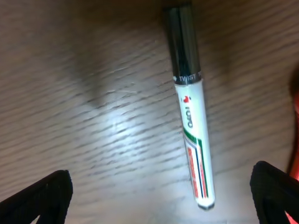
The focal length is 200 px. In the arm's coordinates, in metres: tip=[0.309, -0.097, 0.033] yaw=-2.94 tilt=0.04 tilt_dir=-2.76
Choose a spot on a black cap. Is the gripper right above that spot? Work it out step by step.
Black cap: at (183, 45)
Spot straight below the gripper: (152, 135)
Error right in the picture ≈ 0.016 m
Error up in the picture ≈ 0.060 m
Picture right, in the arm's axes = (cos(yaw), sin(yaw)) = (cos(-2.94), sin(-2.94)) = (-0.980, -0.200)
Picture up, in the arm's axes = (-sin(yaw), cos(yaw)) = (0.200, -0.980)
Move = error right × picture right + error up × picture up = 0.016 × (-0.980, -0.200) + 0.060 × (0.200, -0.980) = (-0.004, -0.062) m
Target = tip + move = (0.309, -0.097) + (-0.004, -0.062) = (0.305, -0.159) m
Distance to move = √((-0.004)² + (-0.062)²) = 0.062 m
Lined up (within 0.02 m)? 0.062 ≥ 0.02, so no
